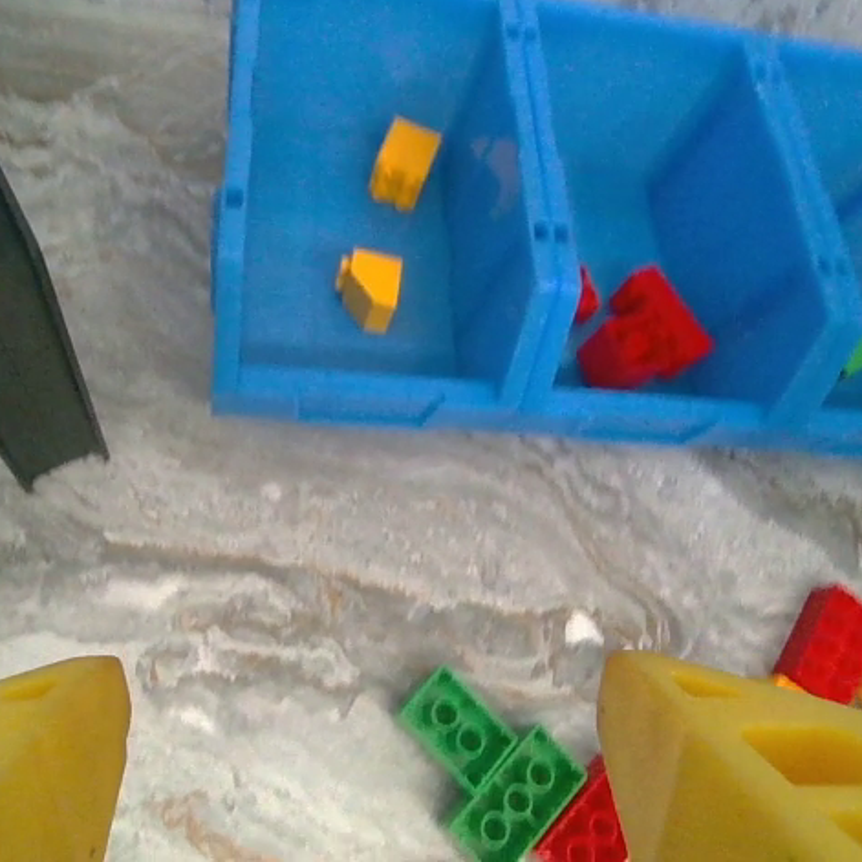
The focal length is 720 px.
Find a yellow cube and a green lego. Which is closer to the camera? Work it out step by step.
Yellow cube: pixel (409, 149), depth ≈ 44.4 cm
Green lego: pixel (445, 716), depth ≈ 33.4 cm
Depths: 33.4 < 44.4
Closer to the camera: green lego
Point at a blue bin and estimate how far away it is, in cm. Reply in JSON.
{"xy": [339, 57], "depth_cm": 43.0}
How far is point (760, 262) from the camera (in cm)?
39.3
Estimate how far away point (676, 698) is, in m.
0.07
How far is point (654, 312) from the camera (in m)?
0.43
